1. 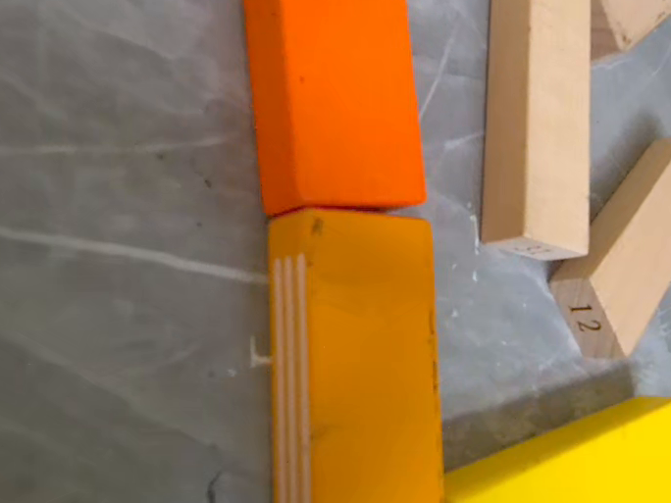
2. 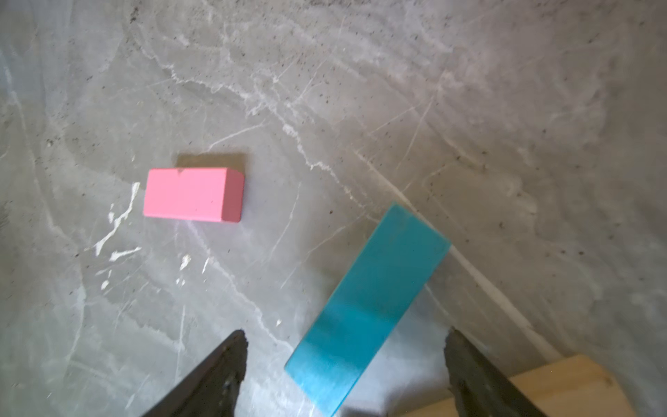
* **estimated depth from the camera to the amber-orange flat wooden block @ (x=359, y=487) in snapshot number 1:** 0.114 m
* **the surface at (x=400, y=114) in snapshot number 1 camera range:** 0.126 m
